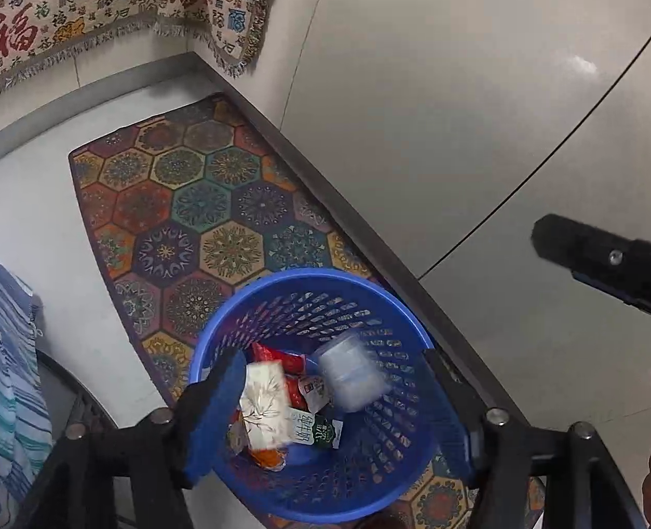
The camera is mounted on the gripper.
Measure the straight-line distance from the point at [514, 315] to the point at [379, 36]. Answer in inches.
17.8
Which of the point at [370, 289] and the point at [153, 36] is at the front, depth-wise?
point at [370, 289]
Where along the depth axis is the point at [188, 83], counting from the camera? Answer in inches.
30.9
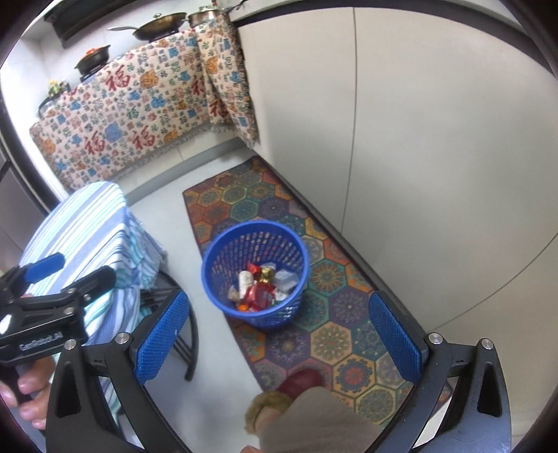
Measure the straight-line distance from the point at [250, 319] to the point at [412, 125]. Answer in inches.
17.9
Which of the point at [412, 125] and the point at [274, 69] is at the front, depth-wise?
point at [412, 125]
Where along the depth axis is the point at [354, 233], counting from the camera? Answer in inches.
22.5
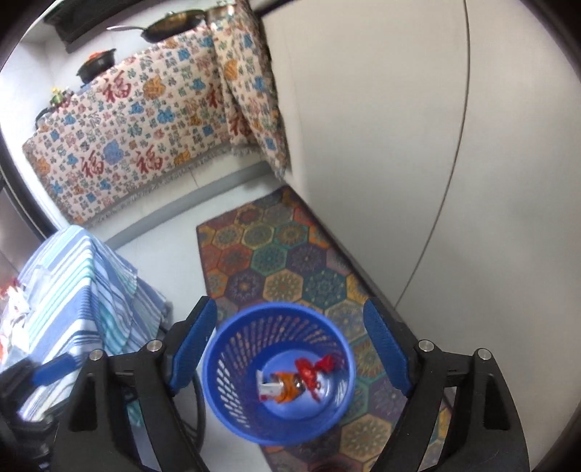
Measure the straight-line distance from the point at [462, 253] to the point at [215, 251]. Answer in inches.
31.3
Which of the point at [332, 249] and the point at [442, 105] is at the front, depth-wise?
point at [442, 105]
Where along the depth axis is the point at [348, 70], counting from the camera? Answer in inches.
10.5
